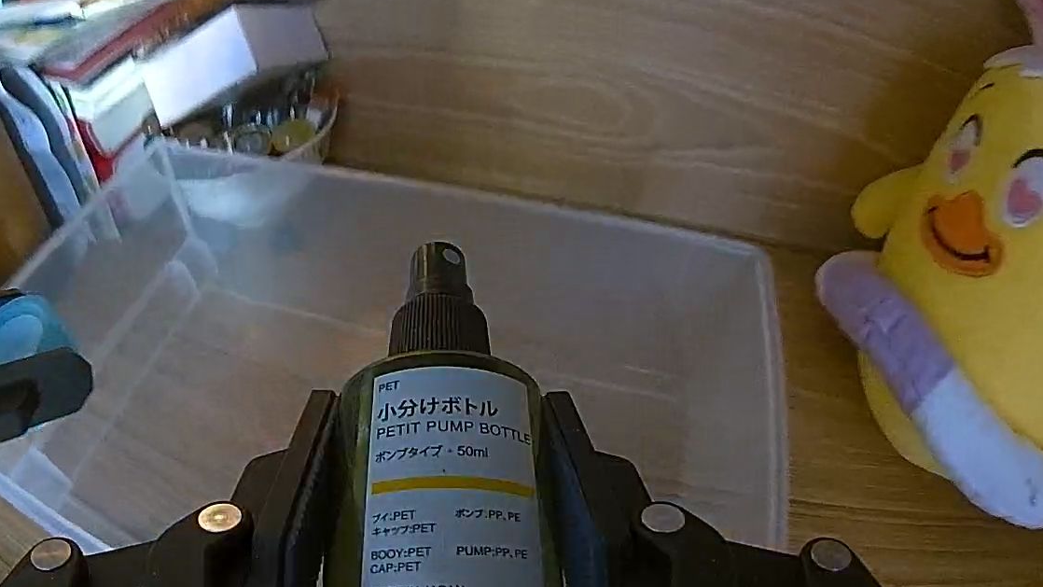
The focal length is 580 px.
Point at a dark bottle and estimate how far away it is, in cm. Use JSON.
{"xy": [443, 572], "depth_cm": 7.3}
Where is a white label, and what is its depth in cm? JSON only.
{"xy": [453, 505], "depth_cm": 8.1}
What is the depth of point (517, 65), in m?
0.278
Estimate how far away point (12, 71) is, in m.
0.209
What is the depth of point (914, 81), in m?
0.195
